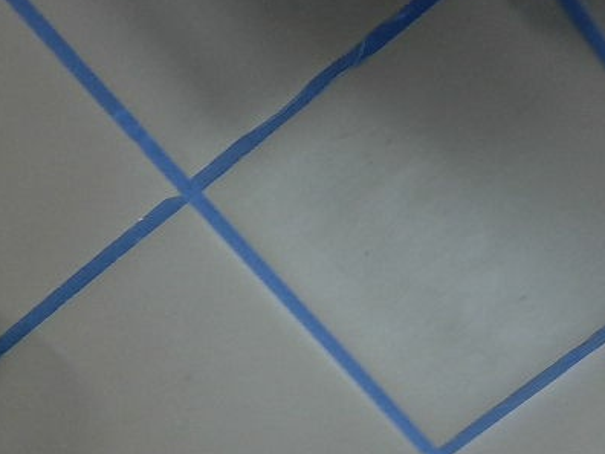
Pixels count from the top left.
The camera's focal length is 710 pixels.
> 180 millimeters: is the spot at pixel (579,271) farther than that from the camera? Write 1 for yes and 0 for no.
1
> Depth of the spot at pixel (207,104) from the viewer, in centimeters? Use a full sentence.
Looking through the camera, the spot at pixel (207,104) is about 41.0 centimeters away.
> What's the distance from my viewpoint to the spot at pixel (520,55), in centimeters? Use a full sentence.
The spot at pixel (520,55) is at a depth of 40.1 centimeters.
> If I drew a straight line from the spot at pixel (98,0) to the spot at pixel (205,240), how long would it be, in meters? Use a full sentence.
The Euclidean distance from the spot at pixel (98,0) to the spot at pixel (205,240) measures 0.147 meters.
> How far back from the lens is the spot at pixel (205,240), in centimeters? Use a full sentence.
In this image, the depth of the spot at pixel (205,240) is roughly 42.9 centimeters.
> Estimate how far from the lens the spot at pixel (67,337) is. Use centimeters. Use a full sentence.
In camera coordinates, the spot at pixel (67,337) has a depth of 44.6 centimeters.
